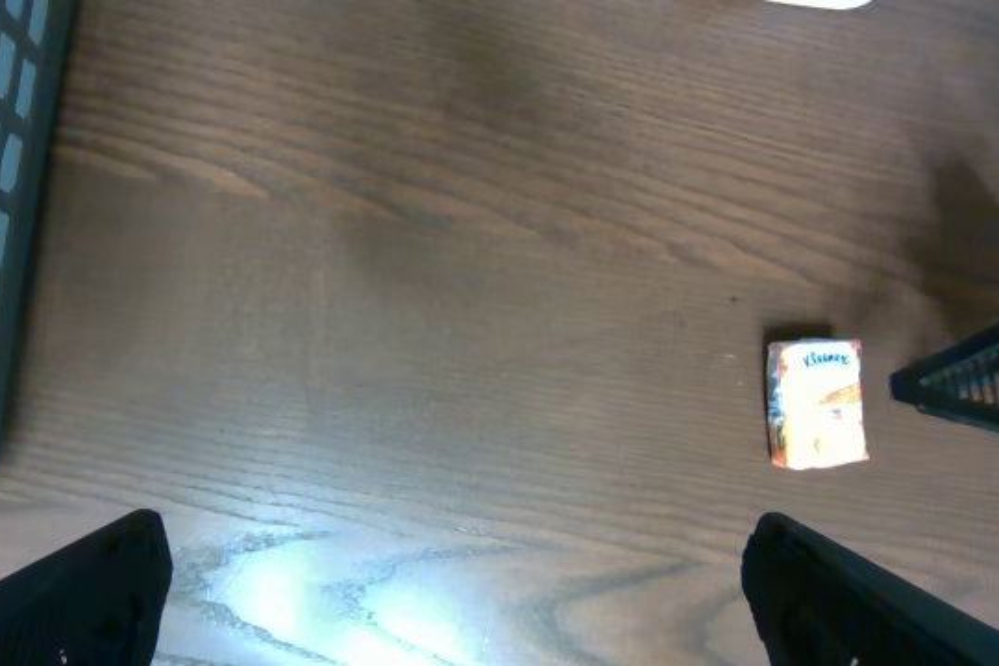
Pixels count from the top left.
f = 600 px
the small orange tissue packet at column 814, row 367 length estimate (centimetres): 7.5
breadth of the small orange tissue packet at column 814, row 367 (centimetres): 5.3
the small orange tissue packet at column 814, row 367 depth value (centimetres): 34.8
